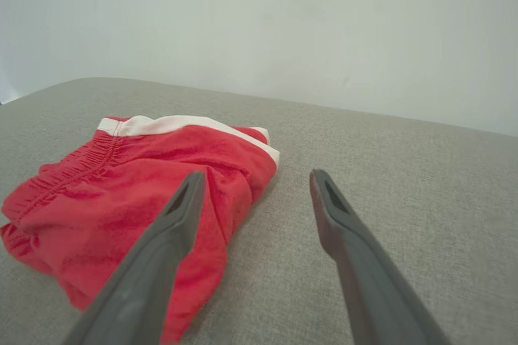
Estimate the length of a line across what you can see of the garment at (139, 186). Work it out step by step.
True span ≈ 14.9 cm
Opposite edges: (77, 308), (176, 116)
Apparent span = √((176 − 77)² + (308 − 116)²) = 216 px
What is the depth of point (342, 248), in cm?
7.8
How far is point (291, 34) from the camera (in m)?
0.513
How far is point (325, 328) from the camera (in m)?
0.145
